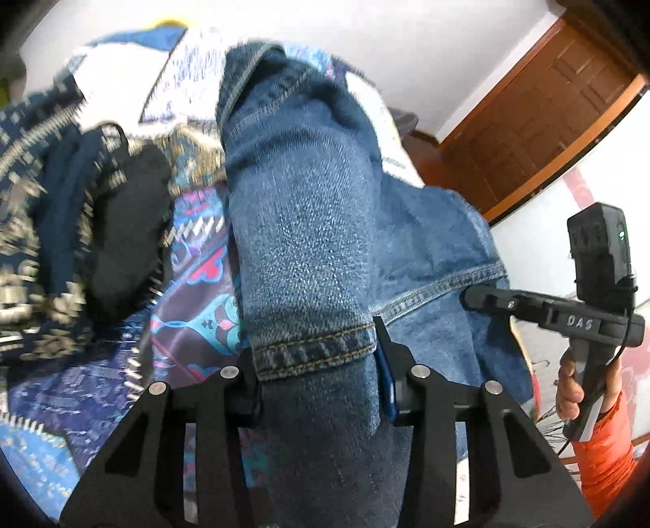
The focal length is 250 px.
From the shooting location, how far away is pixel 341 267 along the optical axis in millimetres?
105

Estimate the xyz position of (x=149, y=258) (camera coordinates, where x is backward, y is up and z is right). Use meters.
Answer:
(-0.175, 0.004, -0.151)

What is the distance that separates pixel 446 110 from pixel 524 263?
1.435 m

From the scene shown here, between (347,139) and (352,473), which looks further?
(347,139)

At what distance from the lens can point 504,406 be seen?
53mm

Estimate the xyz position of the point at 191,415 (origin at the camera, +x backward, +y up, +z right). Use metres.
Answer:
(-0.062, -0.050, -0.044)

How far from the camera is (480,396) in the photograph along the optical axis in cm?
6.3

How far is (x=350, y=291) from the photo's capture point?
101 mm

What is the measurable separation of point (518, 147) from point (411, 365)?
194.9cm

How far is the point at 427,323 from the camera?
0.492 ft

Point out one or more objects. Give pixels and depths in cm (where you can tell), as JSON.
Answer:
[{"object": "patterned bedspread", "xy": [194, 260], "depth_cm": 19.0}, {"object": "wooden door", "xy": [548, 122]}, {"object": "black cloth", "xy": [125, 227], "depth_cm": 16.8}]

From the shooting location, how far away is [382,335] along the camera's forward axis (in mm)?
104

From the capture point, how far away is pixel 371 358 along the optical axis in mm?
91

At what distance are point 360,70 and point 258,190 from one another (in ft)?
4.989

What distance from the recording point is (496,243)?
3.422 ft

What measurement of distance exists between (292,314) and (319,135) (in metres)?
0.102

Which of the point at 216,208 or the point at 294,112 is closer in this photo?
the point at 294,112

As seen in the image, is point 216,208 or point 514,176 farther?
point 514,176
